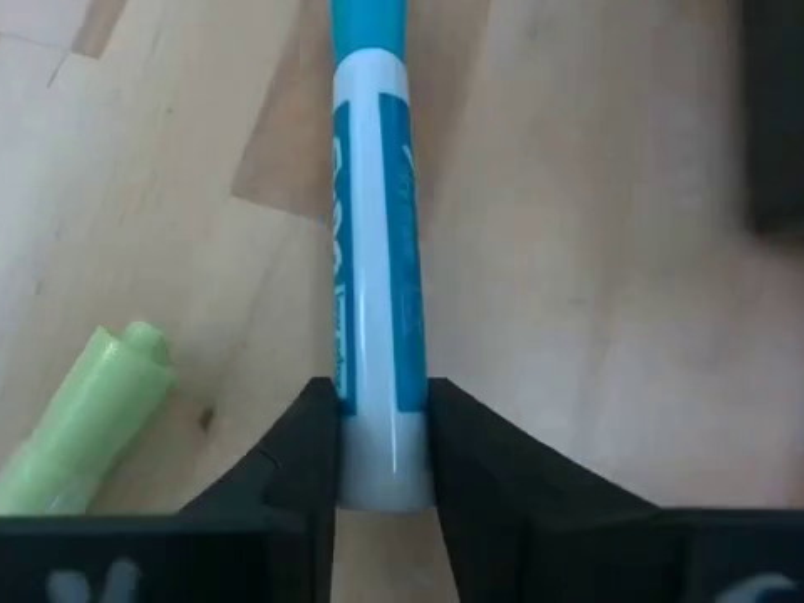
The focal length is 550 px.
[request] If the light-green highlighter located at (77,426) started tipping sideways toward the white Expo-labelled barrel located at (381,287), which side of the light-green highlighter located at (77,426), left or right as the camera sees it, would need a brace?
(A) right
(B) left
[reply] (A)
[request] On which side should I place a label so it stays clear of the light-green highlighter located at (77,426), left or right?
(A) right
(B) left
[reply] (A)
